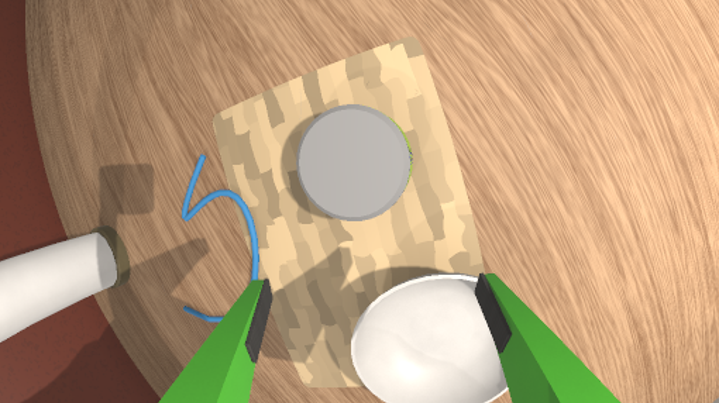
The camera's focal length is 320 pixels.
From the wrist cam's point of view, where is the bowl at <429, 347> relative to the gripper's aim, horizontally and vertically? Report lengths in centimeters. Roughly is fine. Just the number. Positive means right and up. [+6, -15]
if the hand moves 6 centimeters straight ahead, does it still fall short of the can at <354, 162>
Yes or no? Yes.
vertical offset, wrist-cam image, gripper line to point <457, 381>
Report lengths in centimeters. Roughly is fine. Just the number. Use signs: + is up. -17
